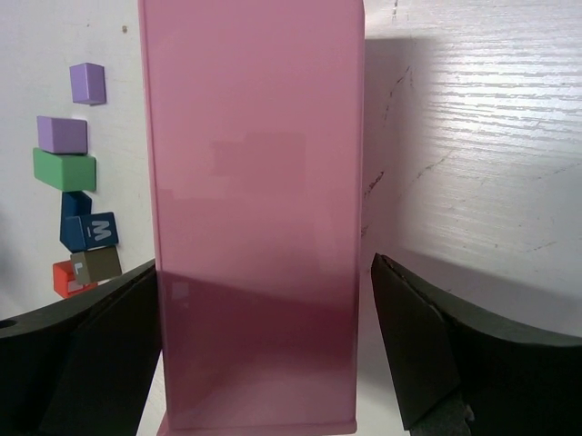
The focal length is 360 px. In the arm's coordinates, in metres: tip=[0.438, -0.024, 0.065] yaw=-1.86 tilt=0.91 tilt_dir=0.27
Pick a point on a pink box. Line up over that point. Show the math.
Pink box: at (255, 81)
Going straight down, the gripper lands at: (276, 262)
Offset right in the picture ≈ 0.010 m, after correcting for the viewing angle (in raw pixels, the point is left of the landing spot)
Offset up in the picture ≈ 0.067 m
Picture right, in the arm's axes = (cos(yaw), sin(yaw)) = (cos(-1.86), sin(-1.86)) = (-0.285, -0.958)
Picture up, in the arm's axes = (-sin(yaw), cos(yaw)) = (0.958, -0.285)
Move = offset right × picture right + offset up × picture up = 0.010 × (-0.285, -0.958) + 0.067 × (0.958, -0.285) = (0.061, -0.029) m
Goal = tip + move = (0.438, -0.024) + (0.061, -0.029) = (0.499, -0.053) m
Distance to move = √(0.061² + (-0.029)²) = 0.068 m
Lined up to begin with (within 0.02 m)? 0.068 ≥ 0.02, so no
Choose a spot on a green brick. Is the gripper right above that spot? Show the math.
Green brick: at (67, 173)
Going straight down, the gripper lands at: (276, 262)
Offset right in the picture ≈ -0.255 m
Offset up in the picture ≈ 0.035 m
Picture right, in the arm's axes = (cos(yaw), sin(yaw)) = (cos(-1.86), sin(-1.86)) = (-0.285, -0.958)
Picture up, in the arm's axes = (-sin(yaw), cos(yaw)) = (0.958, -0.285)
Move = offset right × picture right + offset up × picture up = -0.255 × (-0.285, -0.958) + 0.035 × (0.958, -0.285) = (0.106, 0.234) m
Goal = tip + move = (0.438, -0.024) + (0.106, 0.234) = (0.544, 0.210) m
Distance to move = √(0.106² + 0.234²) = 0.257 m
Lined up (within 0.02 m)? 0.257 ≥ 0.02, so no
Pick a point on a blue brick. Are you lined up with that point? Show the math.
Blue brick: at (94, 231)
Going straight down, the gripper lands at: (276, 262)
Offset right in the picture ≈ -0.229 m
Offset up in the picture ≈ -0.016 m, after correcting for the viewing angle (in raw pixels, the point is above the landing spot)
Picture right, in the arm's axes = (cos(yaw), sin(yaw)) = (cos(-1.86), sin(-1.86)) = (-0.285, -0.958)
Picture up, in the arm's axes = (-sin(yaw), cos(yaw)) = (0.958, -0.285)
Move = offset right × picture right + offset up × picture up = -0.229 × (-0.285, -0.958) + (-0.016) × (0.958, -0.285) = (0.050, 0.224) m
Goal = tip + move = (0.438, -0.024) + (0.050, 0.224) = (0.488, 0.200) m
Distance to move = √(0.050² + 0.224²) = 0.230 m
Lined up (within 0.02 m)? 0.230 ≥ 0.02, so no
